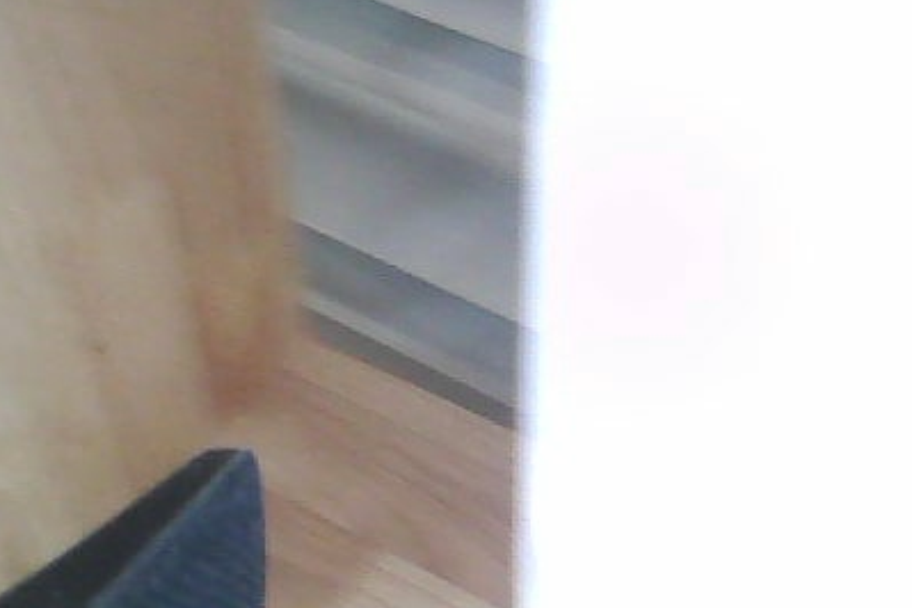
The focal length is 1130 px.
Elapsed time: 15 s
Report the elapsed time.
15 seconds
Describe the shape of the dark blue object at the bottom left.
It is a wedge-like form that rises to a blunt, narrow tip.
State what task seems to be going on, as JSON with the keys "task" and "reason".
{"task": "unclear", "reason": "The view is blurry and partly overexposed, and nothing is plainly being held or moved."}
What's the horizontal offset of the spot near (796, 190) from the tool tip in this view?
Right by 1.6 cm
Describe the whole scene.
A pale wooden surface fills the left side, and an overexposed white area covers the right. Between them are slanted grey and white bands above a wood-grained surface. A dark blue object pokes in from the bottom left corner.
